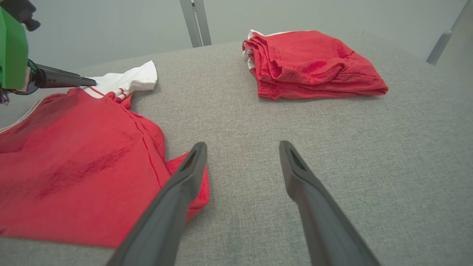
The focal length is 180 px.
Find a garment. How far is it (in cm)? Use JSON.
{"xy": [304, 65], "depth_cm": 21.2}
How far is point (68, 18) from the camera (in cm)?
58.8
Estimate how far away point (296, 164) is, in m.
0.090
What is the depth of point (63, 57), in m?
0.676
